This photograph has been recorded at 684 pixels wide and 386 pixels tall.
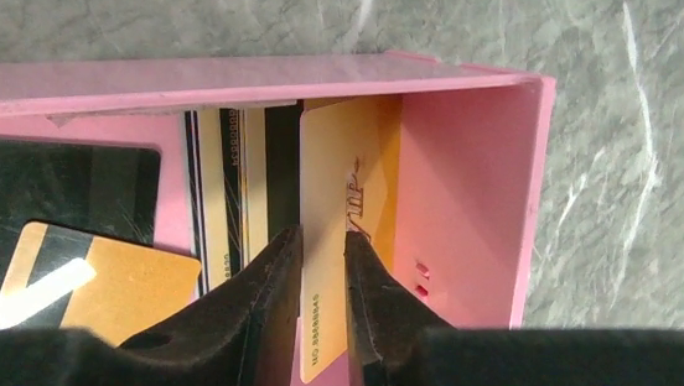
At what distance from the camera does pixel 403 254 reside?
180 millimetres

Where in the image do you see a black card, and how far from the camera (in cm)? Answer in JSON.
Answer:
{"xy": [50, 183], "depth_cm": 15.1}

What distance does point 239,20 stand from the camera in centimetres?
16.6

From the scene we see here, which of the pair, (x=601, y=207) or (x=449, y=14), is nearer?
(x=449, y=14)

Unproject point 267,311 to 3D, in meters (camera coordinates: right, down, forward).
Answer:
(-0.012, 0.019, 0.089)

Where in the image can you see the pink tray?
(115, 84)

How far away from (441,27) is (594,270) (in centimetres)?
16.2

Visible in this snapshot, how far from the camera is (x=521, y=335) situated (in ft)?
0.110

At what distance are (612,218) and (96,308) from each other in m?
0.241

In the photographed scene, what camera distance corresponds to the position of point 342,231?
171 millimetres

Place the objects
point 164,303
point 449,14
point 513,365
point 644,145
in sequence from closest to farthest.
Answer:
point 513,365 < point 164,303 < point 449,14 < point 644,145

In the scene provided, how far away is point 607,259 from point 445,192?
0.171 m

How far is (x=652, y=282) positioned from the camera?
1.013ft

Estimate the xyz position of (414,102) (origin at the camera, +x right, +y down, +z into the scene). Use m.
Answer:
(0.023, -0.028, 0.167)

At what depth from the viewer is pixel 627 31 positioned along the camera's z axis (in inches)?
9.33

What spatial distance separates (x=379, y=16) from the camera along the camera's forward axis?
0.185 meters

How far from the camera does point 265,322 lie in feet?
0.278

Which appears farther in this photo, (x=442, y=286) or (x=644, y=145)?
(x=644, y=145)

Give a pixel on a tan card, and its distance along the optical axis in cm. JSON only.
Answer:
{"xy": [342, 177], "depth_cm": 16.7}

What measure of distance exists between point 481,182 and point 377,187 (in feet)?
0.135
